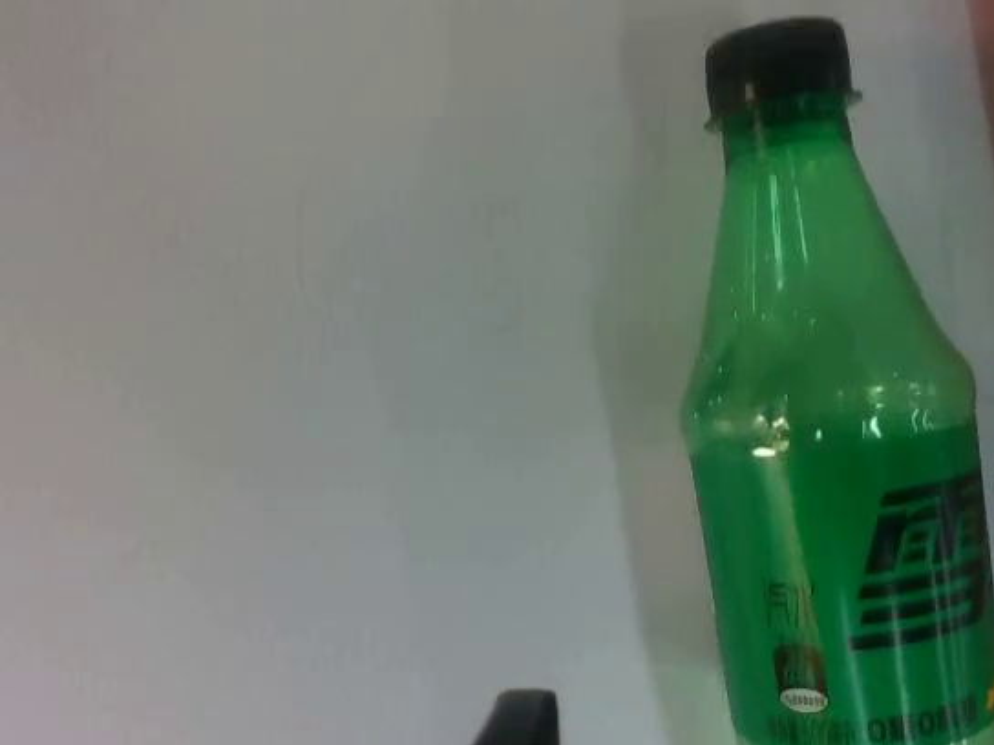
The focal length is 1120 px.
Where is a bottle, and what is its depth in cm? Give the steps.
Position in the image: (830, 430)
Opposite edges: (692, 467), (976, 439)
Apparent size = √((976 − 692)² + (467 − 439)²) = 285 px
True size ≈ 5.4 cm
Distance from the camera = focal length × true size / apparent size = 1120 × 5.4 / 285 = 21.2 cm
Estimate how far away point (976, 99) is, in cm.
27.1
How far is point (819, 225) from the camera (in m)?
0.216
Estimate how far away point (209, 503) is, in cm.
23.5
